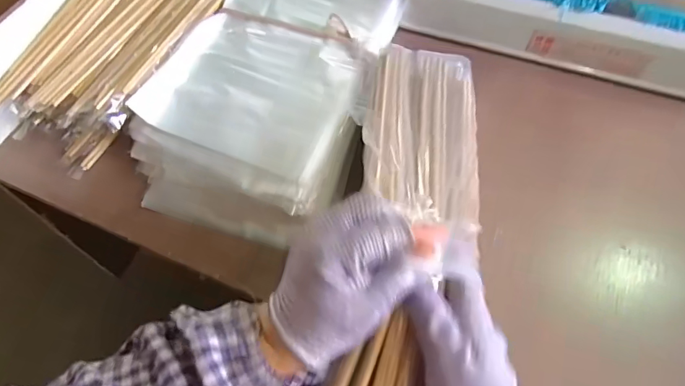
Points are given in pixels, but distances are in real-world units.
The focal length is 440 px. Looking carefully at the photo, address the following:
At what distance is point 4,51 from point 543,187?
0.63 m

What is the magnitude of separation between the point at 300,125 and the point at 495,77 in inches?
10.81

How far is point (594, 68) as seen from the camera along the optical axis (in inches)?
21.83

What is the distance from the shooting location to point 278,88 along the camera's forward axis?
0.48 metres

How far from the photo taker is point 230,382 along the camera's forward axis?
275 mm

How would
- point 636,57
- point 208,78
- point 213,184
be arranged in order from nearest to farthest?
point 213,184 → point 208,78 → point 636,57

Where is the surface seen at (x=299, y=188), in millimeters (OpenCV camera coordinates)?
(-44, -6, 433)

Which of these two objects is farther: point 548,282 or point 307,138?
point 548,282

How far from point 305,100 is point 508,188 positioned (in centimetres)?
26.2

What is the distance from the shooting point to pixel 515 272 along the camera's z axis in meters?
0.53

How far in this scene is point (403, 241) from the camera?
0.28 meters

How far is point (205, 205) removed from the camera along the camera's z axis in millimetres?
433

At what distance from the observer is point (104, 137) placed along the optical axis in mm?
490

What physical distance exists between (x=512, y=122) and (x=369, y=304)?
1.255ft

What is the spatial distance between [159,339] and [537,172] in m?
0.46

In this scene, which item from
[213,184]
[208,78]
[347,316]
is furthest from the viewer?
[208,78]

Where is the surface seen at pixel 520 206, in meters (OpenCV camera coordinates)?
(0.205, 0.013, 0.547)

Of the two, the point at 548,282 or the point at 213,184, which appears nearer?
the point at 213,184

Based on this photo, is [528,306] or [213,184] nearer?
[213,184]

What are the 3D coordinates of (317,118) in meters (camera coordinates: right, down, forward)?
(-0.027, -0.079, 0.460)

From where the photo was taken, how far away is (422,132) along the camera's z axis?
1.465 feet

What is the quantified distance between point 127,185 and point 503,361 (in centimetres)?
38.8

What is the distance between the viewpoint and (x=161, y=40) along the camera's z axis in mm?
488
